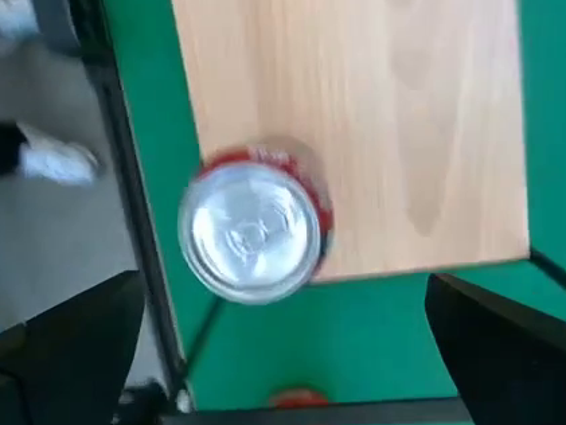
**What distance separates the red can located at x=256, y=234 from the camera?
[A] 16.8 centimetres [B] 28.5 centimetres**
A

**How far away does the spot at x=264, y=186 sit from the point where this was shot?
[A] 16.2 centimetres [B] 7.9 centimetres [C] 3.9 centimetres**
A

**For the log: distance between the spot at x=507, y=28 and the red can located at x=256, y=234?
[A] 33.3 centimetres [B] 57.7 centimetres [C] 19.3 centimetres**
C

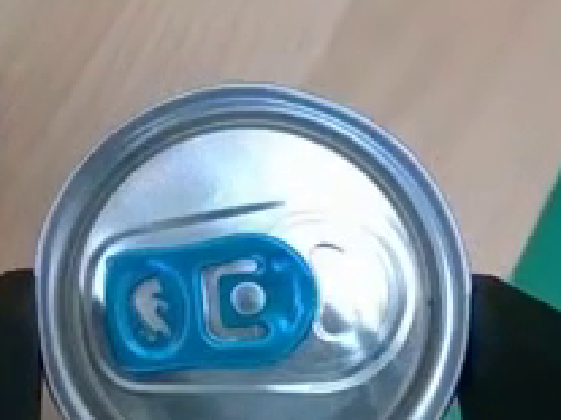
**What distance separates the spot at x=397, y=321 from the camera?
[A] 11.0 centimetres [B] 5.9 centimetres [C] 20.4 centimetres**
A

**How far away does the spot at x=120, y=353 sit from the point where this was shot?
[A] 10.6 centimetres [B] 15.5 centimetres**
A

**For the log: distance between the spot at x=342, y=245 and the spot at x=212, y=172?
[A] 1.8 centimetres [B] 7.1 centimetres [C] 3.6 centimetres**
A

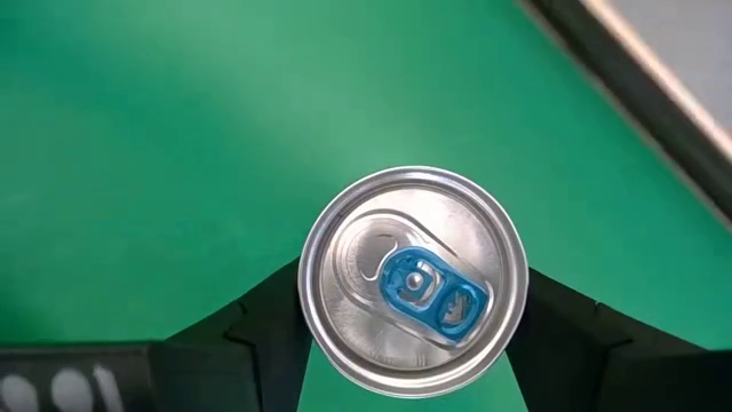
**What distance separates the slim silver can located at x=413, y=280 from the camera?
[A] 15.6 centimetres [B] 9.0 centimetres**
B

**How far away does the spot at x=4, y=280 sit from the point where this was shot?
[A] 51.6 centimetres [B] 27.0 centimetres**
B

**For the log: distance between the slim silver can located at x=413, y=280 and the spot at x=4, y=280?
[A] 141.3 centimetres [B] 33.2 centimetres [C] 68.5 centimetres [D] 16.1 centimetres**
B

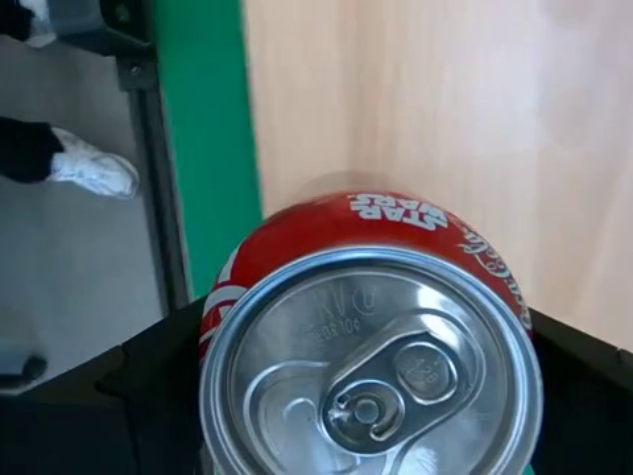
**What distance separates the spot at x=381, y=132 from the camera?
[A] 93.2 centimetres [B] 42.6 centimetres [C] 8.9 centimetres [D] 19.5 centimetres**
D

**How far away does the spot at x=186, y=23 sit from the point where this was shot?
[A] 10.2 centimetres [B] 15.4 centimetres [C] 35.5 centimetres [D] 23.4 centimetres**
D

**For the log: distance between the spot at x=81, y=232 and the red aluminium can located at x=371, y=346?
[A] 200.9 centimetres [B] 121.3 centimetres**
B

